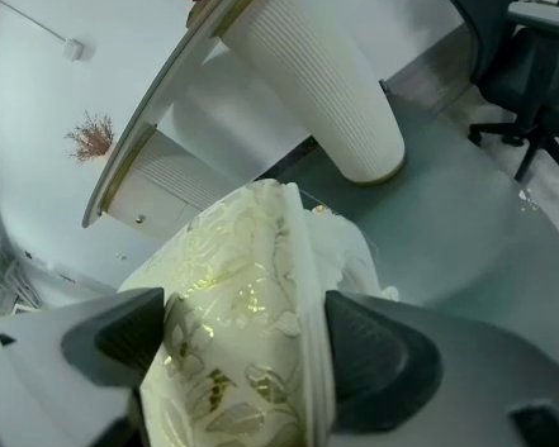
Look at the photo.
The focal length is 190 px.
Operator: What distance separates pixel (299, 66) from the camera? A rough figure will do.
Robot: 0.37 m.
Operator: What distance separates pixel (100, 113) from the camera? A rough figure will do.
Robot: 0.63 m.
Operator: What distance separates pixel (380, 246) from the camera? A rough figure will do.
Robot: 0.63 m.
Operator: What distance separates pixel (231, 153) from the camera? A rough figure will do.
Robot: 0.99 m.
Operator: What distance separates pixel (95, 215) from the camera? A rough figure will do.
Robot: 0.46 m.
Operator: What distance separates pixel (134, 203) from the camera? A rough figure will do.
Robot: 0.50 m.
